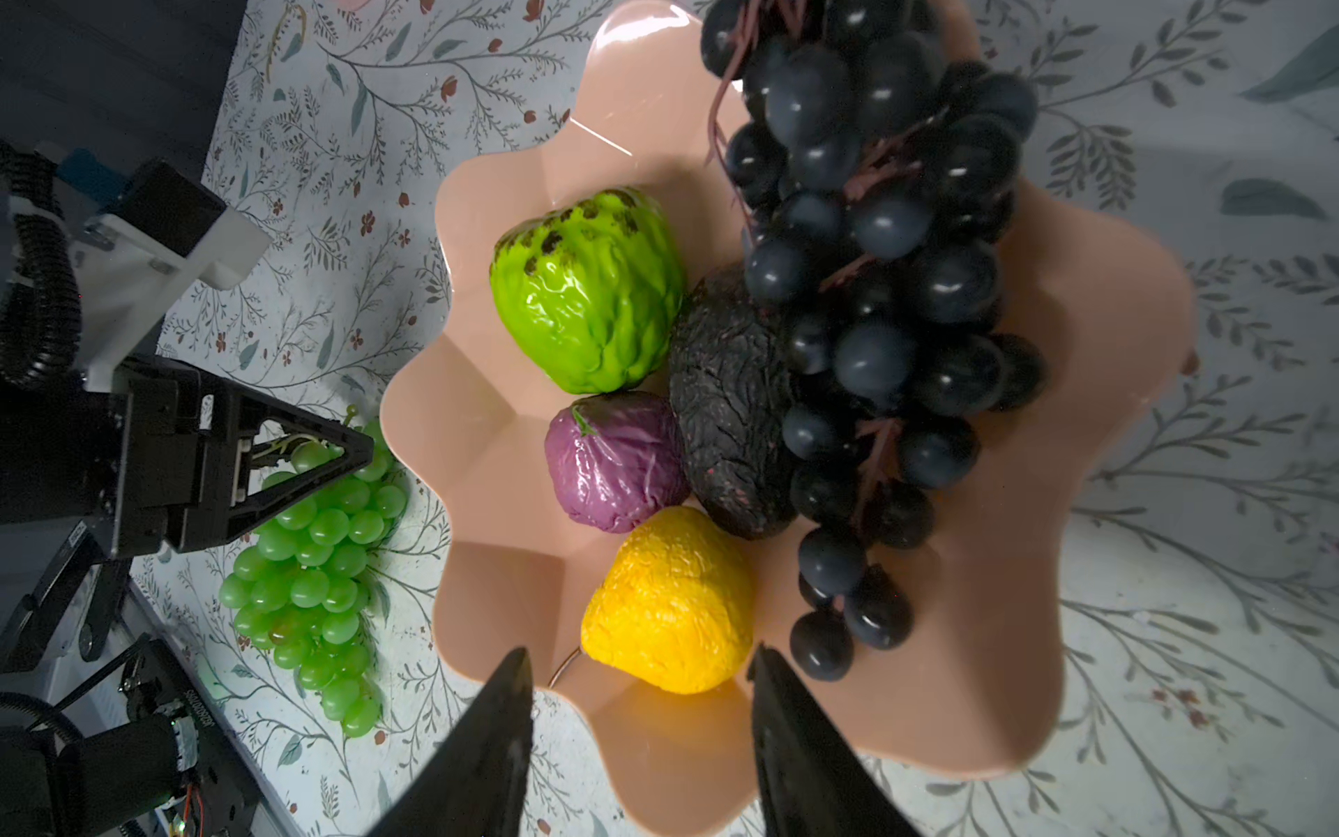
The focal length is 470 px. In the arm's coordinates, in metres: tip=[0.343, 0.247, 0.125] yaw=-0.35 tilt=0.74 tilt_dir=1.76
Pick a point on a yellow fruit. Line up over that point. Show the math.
Yellow fruit: pixel (667, 626)
Going straight down, the gripper lands at: (720, 620)
Offset right in the picture ~ -0.015 m
Offset up in the picture ~ -0.002 m
Picture right, in the arm's axes = (cos(yaw), sin(yaw)) = (cos(-0.35), sin(-0.35)) = (0.939, -0.343)
Picture up, in the arm's axes = (-sin(yaw), cos(yaw)) = (0.343, 0.939)
Move = offset right * picture right + offset up * picture up = -0.015 * (0.939, -0.343) + (-0.002) * (0.343, 0.939) = (-0.015, 0.003) m
Goal = tip + move = (0.343, 0.247) + (-0.015, 0.003) = (0.328, 0.250) m
Length of the move = sqrt((-0.015)**2 + 0.003**2) = 0.015 m
Lined up before the move (within 0.02 m)? 0.015 < 0.02, so yes
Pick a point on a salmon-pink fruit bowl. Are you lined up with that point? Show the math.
Salmon-pink fruit bowl: pixel (950, 704)
Going straight down, the gripper lands at: (720, 620)
Offset right in the picture ~ 0.057 m
Offset up in the picture ~ -0.013 m
Picture right, in the arm's axes = (cos(yaw), sin(yaw)) = (cos(-0.35), sin(-0.35)) = (0.939, -0.343)
Picture up, in the arm's axes = (-sin(yaw), cos(yaw)) = (0.343, 0.939)
Move = offset right * picture right + offset up * picture up = 0.057 * (0.939, -0.343) + (-0.013) * (0.343, 0.939) = (0.049, -0.032) m
Goal = tip + move = (0.343, 0.247) + (0.049, -0.032) = (0.392, 0.215) m
Length of the move = sqrt(0.049**2 + (-0.032)**2) = 0.059 m
Lined up (within 0.02 m)? 0.059 >= 0.02, so no
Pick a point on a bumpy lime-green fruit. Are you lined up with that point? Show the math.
Bumpy lime-green fruit: pixel (588, 266)
Going straight down, the gripper lands at: (720, 620)
Offset right in the picture ~ -0.036 m
Offset up in the picture ~ 0.102 m
Picture right, in the arm's axes = (cos(yaw), sin(yaw)) = (cos(-0.35), sin(-0.35)) = (0.939, -0.343)
Picture up, in the arm's axes = (-sin(yaw), cos(yaw)) = (0.343, 0.939)
Move = offset right * picture right + offset up * picture up = -0.036 * (0.939, -0.343) + 0.102 * (0.343, 0.939) = (0.001, 0.108) m
Goal = tip + move = (0.343, 0.247) + (0.001, 0.108) = (0.344, 0.355) m
Length of the move = sqrt(0.001**2 + 0.108**2) = 0.108 m
Lined up (within 0.02 m)? 0.108 >= 0.02, so no
